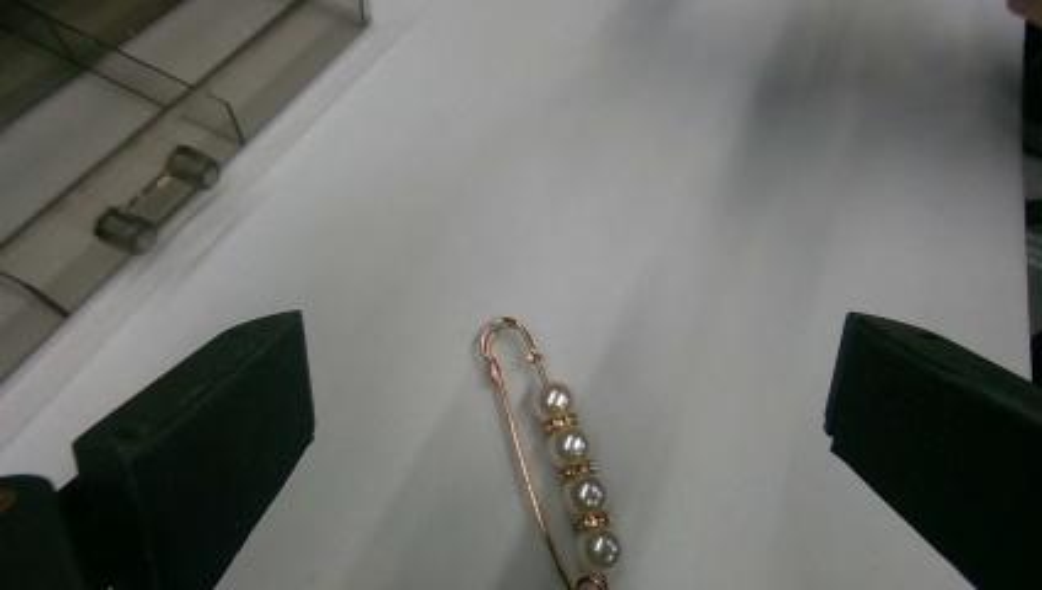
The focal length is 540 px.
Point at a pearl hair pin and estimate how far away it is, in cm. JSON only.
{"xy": [598, 546], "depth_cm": 12.6}
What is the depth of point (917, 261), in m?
0.196
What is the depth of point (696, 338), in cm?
16.7
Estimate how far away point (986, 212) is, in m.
0.213
